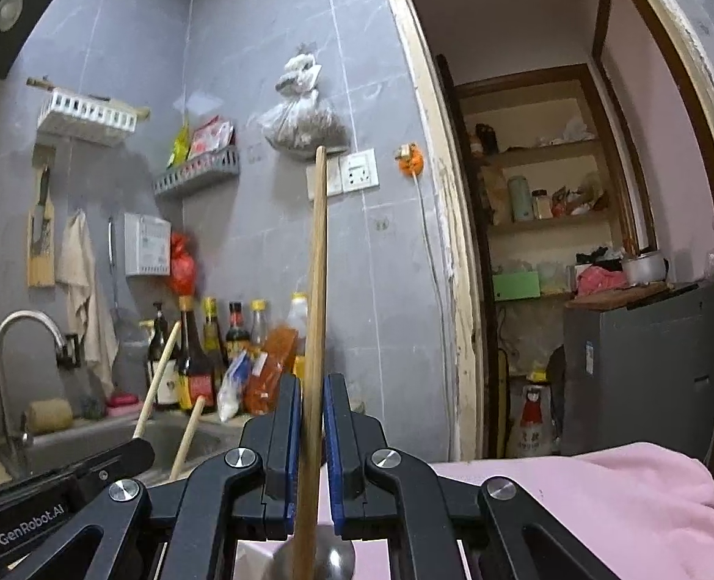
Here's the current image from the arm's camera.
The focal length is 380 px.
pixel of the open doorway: column 583, row 185
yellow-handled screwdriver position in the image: not in view
